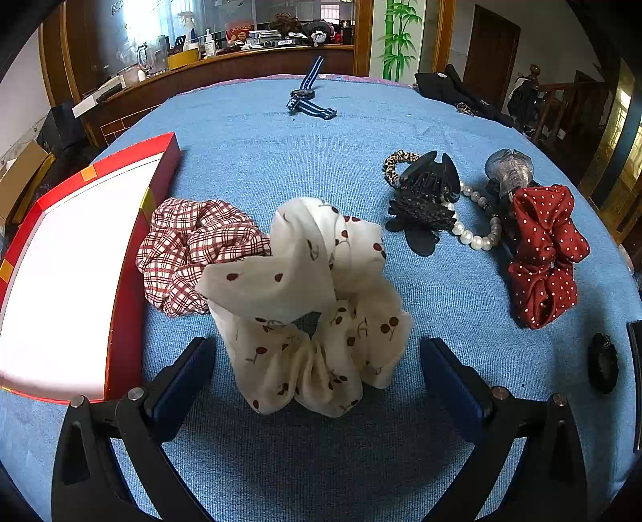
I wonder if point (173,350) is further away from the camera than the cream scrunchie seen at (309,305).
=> yes
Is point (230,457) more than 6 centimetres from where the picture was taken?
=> yes
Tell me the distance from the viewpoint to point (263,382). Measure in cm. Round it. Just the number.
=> 8
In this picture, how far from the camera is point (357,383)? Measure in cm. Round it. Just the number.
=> 8
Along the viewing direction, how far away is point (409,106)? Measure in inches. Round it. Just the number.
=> 14
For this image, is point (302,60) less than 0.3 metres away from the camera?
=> no
